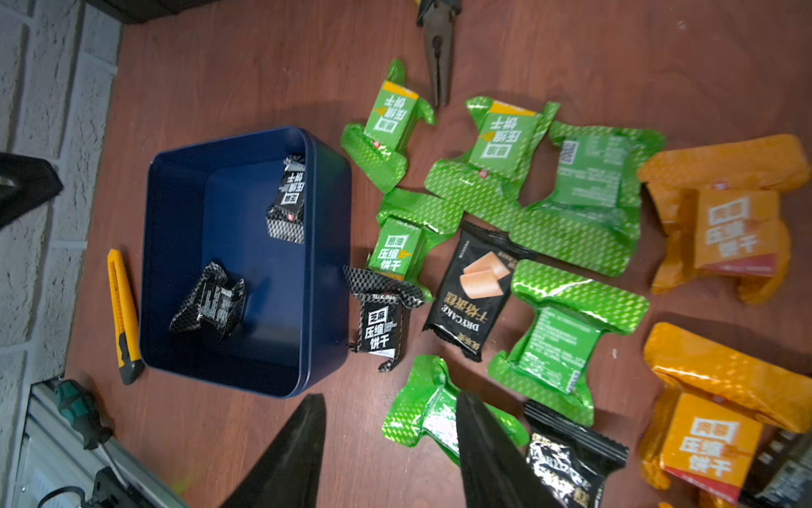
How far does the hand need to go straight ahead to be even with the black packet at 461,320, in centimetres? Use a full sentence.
The approach-axis offset between the TCP and the black packet at 461,320 is 9.3 cm.

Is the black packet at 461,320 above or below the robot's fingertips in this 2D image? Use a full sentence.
The black packet at 461,320 appears above the robot's fingertips in the 2D image.

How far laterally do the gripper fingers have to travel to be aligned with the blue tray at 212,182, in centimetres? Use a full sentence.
The arm's lateral step to align the jaws with the blue tray at 212,182 is 20.7 cm left.

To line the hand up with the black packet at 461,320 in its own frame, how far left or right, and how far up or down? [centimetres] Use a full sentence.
The in-plane displacement from the gripper axis to the black packet at 461,320 amounts to 4.3 cm right and 3.9 cm down.

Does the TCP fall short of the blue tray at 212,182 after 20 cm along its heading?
Yes.

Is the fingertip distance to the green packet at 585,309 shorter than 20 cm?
Yes.

